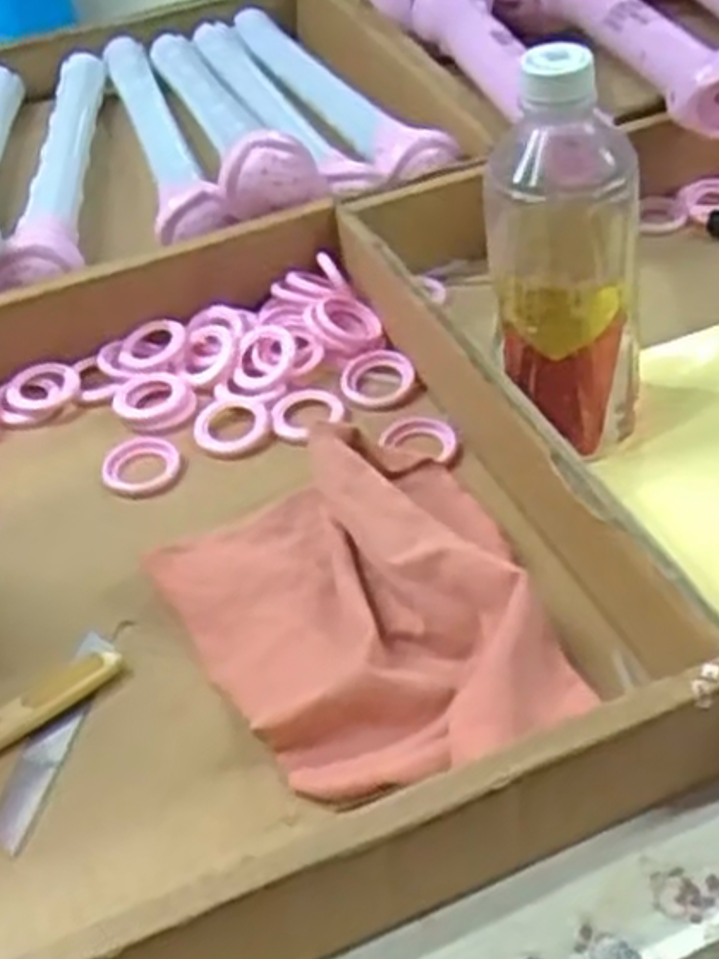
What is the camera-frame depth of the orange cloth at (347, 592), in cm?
49.9
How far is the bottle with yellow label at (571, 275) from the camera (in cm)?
54.2
